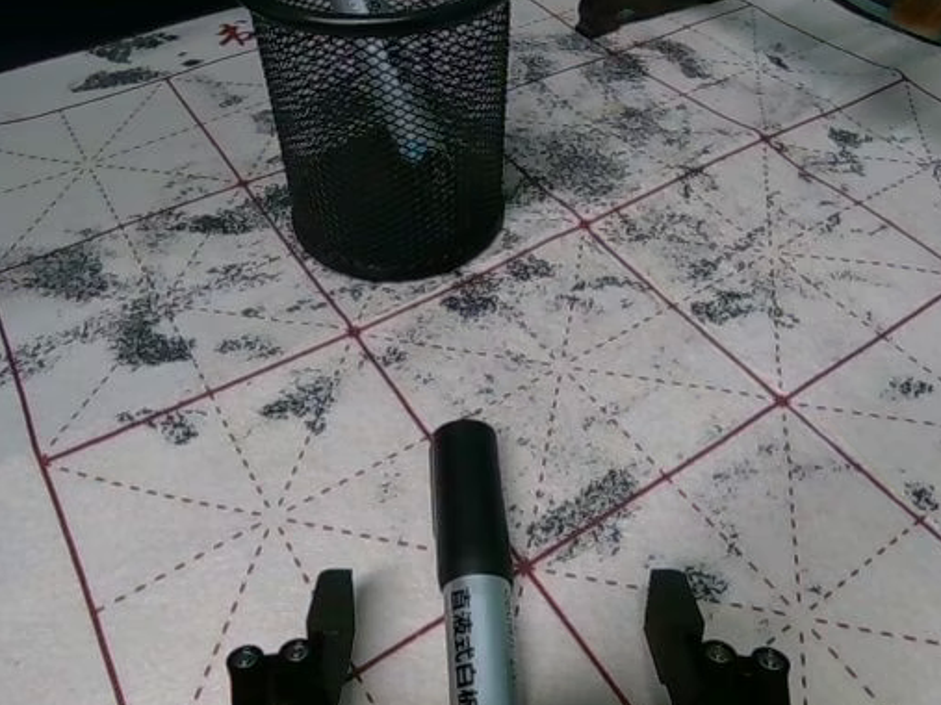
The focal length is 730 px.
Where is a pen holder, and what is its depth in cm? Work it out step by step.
Position in the image: (388, 123)
Endpoints: (270, 99), (505, 99)
Size in the image = 505 - 270 = 235 px
Physical size: about 7.5 cm
Depth = focal length * physical size / size in the image = 730 * 7.5 / 235 = 23.3 cm
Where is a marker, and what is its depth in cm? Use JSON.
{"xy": [474, 607], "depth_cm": 17.0}
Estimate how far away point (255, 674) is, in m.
0.130
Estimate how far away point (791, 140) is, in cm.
31.9
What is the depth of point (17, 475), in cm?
21.1
